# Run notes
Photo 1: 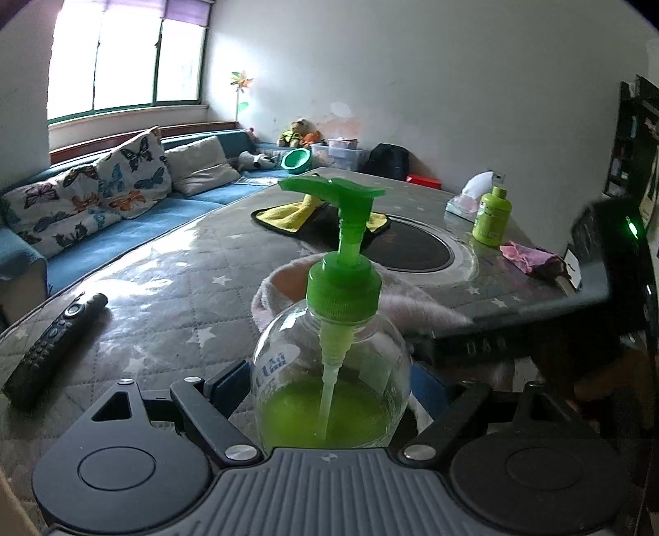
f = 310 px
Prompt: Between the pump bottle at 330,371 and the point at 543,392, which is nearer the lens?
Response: In the comparison between the point at 543,392 and the pump bottle at 330,371, the closer to the camera is the point at 543,392.

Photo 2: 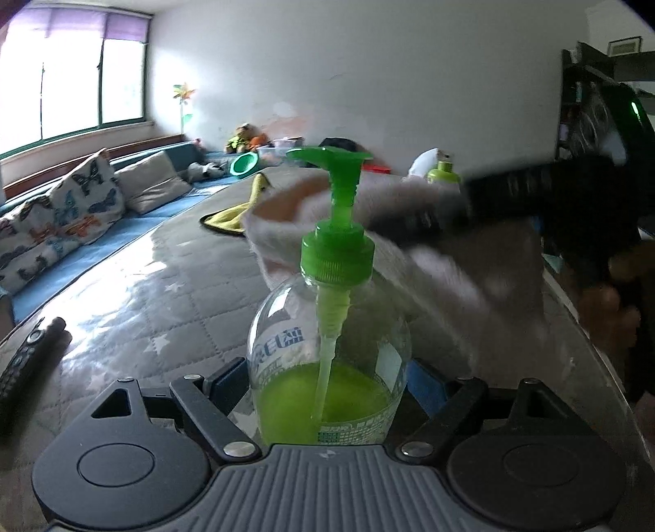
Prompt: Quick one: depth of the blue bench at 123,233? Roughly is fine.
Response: The image puts the blue bench at 123,233 at a depth of 1.3 m.

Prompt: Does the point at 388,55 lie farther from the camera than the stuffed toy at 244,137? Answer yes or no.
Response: No.

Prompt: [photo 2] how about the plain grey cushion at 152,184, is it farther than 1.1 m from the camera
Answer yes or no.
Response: Yes.

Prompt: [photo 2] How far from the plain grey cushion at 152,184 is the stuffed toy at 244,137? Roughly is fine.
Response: A straight line from the stuffed toy at 244,137 to the plain grey cushion at 152,184 would be 1.0 m long.

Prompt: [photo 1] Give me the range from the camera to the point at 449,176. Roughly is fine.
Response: From the lens, the point at 449,176 is about 2.2 m away.

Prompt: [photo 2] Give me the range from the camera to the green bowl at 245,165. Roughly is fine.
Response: From where the picture was taken, the green bowl at 245,165 is about 2.3 m away.

